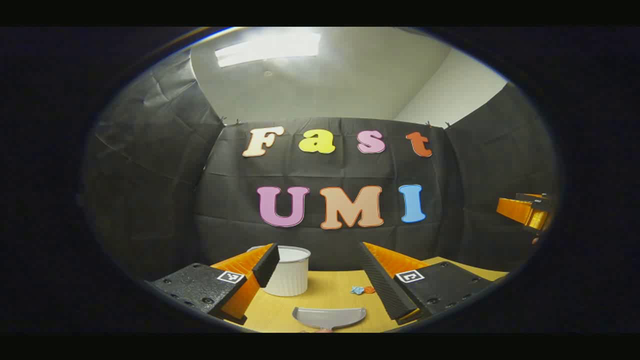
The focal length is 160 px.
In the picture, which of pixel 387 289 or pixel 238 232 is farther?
pixel 238 232

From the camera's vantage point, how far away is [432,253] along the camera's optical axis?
2.026 feet

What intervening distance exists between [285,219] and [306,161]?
31.7 centimetres

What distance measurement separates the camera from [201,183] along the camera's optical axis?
730 mm

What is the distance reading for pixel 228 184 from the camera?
2.373 feet

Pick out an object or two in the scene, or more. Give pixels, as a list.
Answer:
- yellow wooden desktop (330, 287)

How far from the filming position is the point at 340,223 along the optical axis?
664 millimetres

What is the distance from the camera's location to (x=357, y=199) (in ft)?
2.239

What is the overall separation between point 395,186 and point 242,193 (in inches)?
28.80

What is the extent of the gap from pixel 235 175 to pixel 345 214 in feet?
1.899

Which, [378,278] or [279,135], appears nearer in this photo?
[378,278]

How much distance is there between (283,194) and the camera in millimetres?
704

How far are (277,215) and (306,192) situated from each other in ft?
0.582

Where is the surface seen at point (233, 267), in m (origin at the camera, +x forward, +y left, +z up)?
(0.079, 0.055, -0.062)

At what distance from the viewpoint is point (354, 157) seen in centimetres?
73.7

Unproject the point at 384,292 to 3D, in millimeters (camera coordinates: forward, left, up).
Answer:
(64, -36, -70)

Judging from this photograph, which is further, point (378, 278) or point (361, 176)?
point (361, 176)

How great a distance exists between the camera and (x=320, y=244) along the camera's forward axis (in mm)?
644
